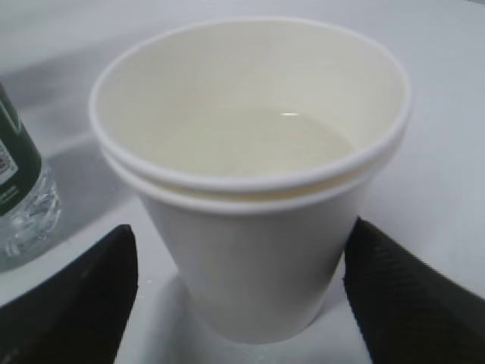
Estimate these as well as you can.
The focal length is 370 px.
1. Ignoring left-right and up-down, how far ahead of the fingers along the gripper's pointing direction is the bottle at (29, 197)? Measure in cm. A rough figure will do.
4
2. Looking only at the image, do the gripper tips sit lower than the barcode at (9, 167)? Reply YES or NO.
YES
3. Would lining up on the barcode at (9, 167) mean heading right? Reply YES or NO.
NO
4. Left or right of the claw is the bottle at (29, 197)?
left
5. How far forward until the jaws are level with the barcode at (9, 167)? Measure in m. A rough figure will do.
0.03
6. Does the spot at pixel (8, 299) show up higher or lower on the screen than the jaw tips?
lower
